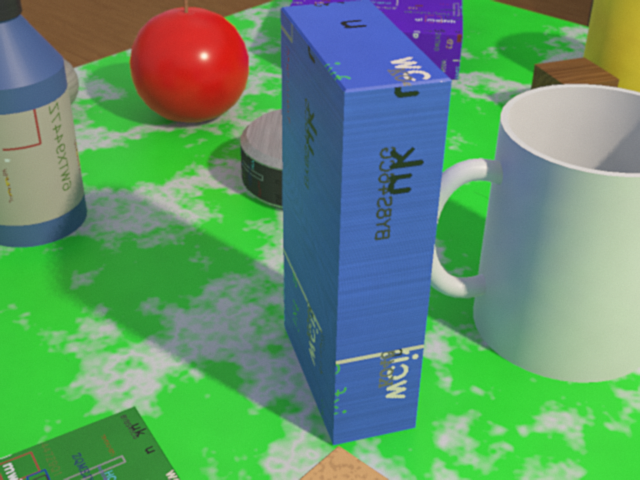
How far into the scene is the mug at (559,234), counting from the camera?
379 millimeters
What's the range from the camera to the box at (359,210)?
317 millimeters
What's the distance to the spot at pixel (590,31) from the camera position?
662 millimeters
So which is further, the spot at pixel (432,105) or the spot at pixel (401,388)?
The spot at pixel (401,388)
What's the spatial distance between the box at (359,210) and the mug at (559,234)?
108 millimeters
